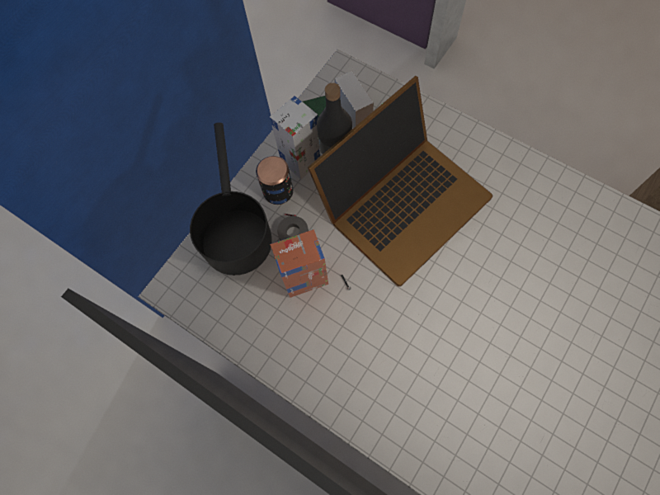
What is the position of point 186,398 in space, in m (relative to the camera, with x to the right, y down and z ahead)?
(-0.555, 0.583, 2.058)

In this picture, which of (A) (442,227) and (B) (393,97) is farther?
(A) (442,227)

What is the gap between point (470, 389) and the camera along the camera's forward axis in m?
1.114

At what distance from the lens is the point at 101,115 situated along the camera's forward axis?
129.3 centimetres

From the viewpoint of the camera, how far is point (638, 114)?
2.425m

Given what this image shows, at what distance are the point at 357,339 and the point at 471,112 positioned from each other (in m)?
1.651

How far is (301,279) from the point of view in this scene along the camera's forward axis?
111.0cm

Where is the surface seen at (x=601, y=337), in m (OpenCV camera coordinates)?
(0.581, 0.191, 1.142)

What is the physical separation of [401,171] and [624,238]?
20.90 inches

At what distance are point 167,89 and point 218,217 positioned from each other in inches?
17.25

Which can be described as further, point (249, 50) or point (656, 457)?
point (249, 50)

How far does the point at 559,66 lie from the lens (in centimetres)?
253.5

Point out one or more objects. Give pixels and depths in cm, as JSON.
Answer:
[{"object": "box", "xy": [296, 135], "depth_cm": 113.6}, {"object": "laptop", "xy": [395, 187], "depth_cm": 127.3}, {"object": "pot", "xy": [230, 224], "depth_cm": 126.6}, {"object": "can", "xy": [275, 180], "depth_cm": 118.4}]

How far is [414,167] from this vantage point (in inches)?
50.83

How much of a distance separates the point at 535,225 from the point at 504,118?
136.2 cm

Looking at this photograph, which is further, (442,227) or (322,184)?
(442,227)

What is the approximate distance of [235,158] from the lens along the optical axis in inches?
78.60

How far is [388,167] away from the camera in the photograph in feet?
4.164
